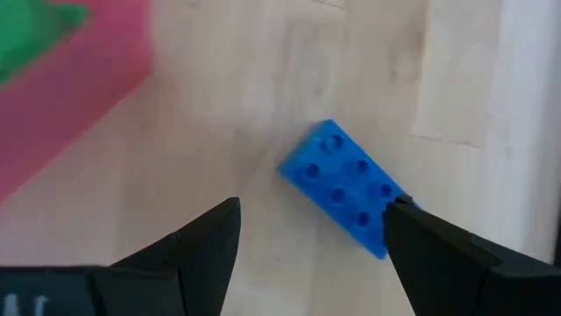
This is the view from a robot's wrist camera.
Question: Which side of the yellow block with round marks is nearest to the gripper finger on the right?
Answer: The block is blue, not yellow.

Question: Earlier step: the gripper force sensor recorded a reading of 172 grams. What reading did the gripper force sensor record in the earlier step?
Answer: The gripper force sensor recorded a reading of 172 grams.

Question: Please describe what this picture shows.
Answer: A small rectangular block with round marks lies on a pale wood-like surface beside two dark gripper fingers, with a blurred pink object and something green at the upper left.

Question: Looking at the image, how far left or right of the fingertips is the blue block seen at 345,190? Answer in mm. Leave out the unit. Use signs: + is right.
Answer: 18

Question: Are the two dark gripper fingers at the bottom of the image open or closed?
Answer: Open, with a gap between them.

